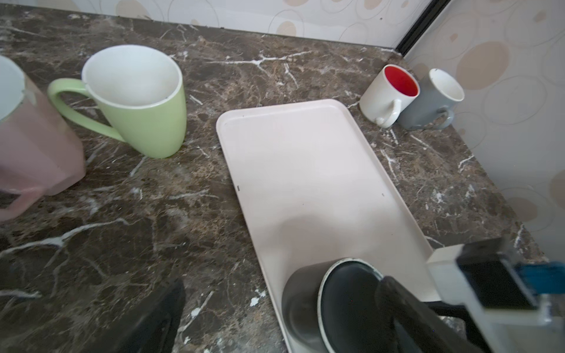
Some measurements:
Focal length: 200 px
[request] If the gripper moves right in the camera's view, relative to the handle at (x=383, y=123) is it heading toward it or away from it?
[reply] toward it
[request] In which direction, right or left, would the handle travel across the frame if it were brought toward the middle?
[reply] left
